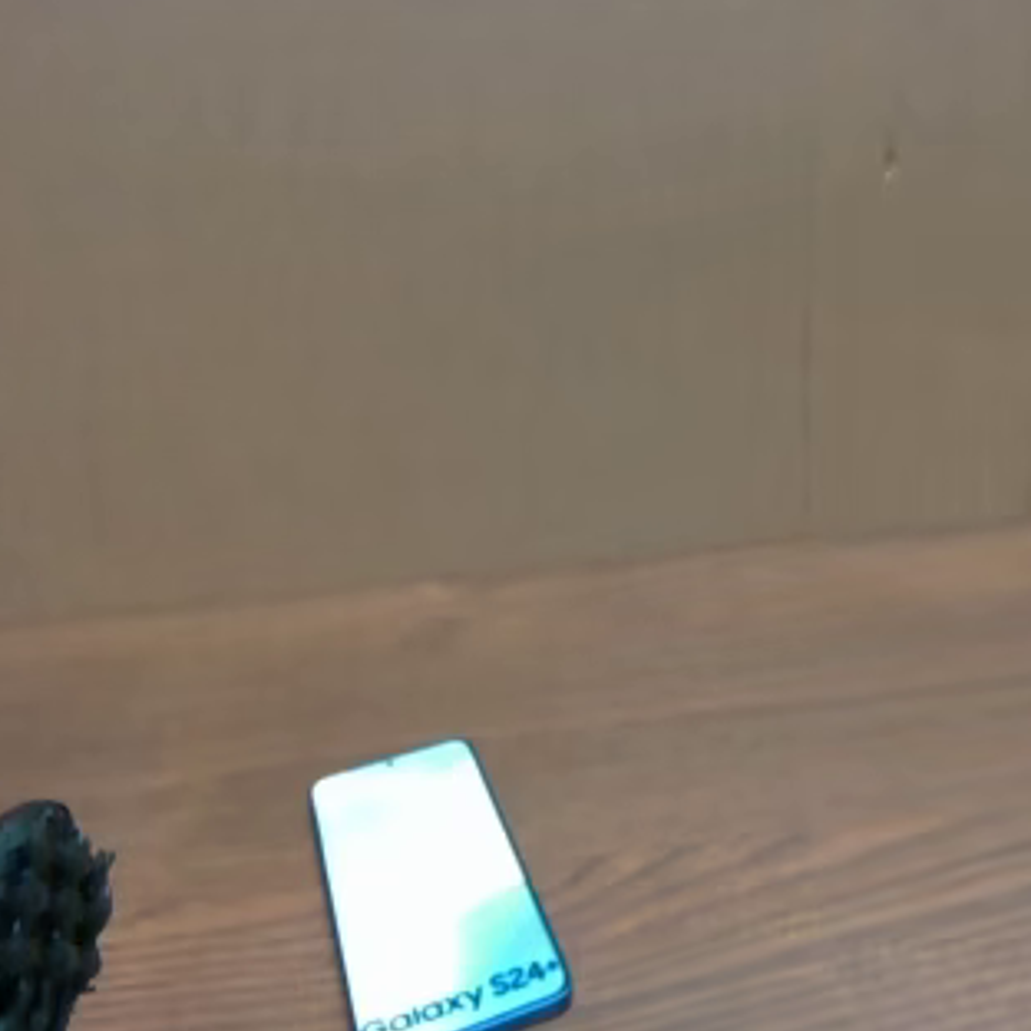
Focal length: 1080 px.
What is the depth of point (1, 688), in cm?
58.9
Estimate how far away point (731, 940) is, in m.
0.395
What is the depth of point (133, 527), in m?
0.644
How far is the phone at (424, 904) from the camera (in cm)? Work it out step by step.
Physical size ~ 7.4 cm
Edge pixels: (336, 931), (525, 874)
Apparent size = sqrt((525 - 336)**2 + (931 - 874)**2) = 197 px
Distance from the camera = focal length * physical size / apparent size = 1080 * 7.4 / 197 = 40.6 cm
